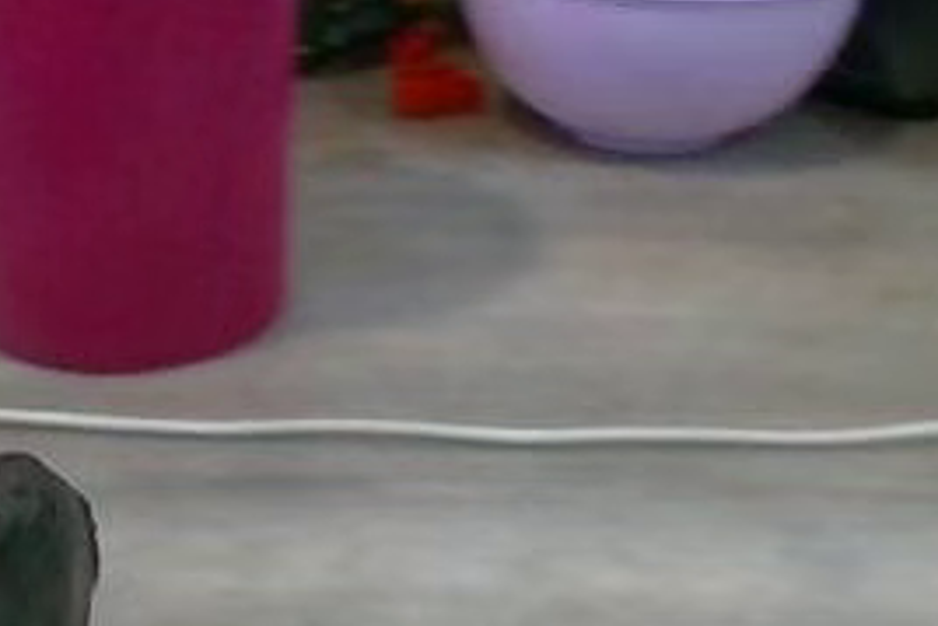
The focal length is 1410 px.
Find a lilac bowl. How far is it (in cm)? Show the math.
Pixel: (656, 26)
Edge pixels: (474, 27), (848, 27)
Size in the image = 848 − 474 = 374 px
Real size ≈ 12.2 cm
Distance = focal length × real size ÷ size in the image = 1410 × 12.2 ÷ 374 = 46.0 cm
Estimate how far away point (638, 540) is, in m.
0.29
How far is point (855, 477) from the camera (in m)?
0.32
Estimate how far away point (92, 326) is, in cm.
34.6
